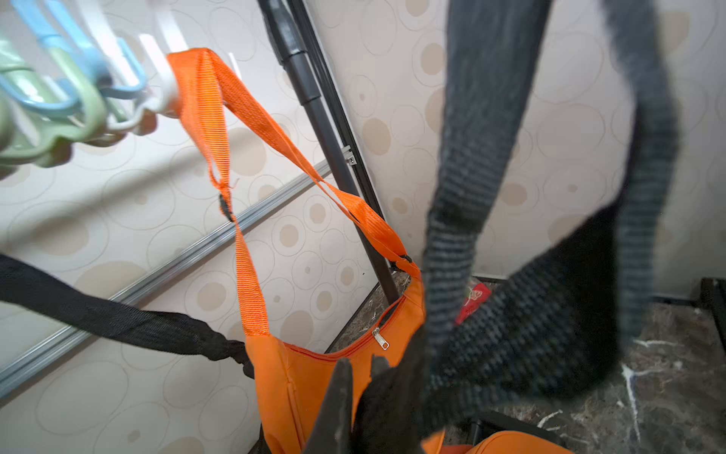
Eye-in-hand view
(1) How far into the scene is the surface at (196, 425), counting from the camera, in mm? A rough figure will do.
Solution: 534
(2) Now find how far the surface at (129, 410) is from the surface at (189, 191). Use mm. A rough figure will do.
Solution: 392
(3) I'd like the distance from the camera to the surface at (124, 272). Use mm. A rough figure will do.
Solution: 453
